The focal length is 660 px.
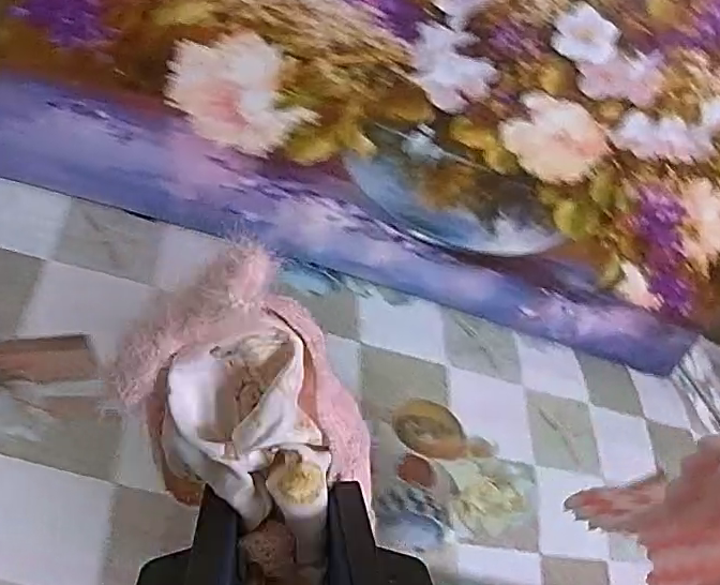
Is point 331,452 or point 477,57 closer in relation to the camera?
point 331,452

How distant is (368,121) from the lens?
388mm

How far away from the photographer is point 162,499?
1.000 ft

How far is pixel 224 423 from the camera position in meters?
0.115

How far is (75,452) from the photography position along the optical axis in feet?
0.977

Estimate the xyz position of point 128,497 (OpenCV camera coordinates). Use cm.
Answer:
(-11.3, 10.1, 29.7)

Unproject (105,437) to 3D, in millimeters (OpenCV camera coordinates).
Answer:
(-129, 74, 310)

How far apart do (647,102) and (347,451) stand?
37.7 centimetres

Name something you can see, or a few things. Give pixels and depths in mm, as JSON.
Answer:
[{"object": "pink printed cloth", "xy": [245, 391], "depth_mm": 116}, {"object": "counter", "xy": [53, 284], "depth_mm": 346}]

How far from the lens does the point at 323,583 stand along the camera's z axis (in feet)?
0.364

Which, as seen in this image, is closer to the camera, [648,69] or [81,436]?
[81,436]

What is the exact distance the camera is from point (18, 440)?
0.287 meters

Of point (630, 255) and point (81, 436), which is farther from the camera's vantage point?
point (630, 255)

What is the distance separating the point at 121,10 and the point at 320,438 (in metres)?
0.304

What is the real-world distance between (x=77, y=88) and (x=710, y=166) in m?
0.435

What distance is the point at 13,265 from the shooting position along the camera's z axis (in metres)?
0.341

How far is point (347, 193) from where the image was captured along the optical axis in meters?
0.414

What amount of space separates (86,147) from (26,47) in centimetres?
7.4
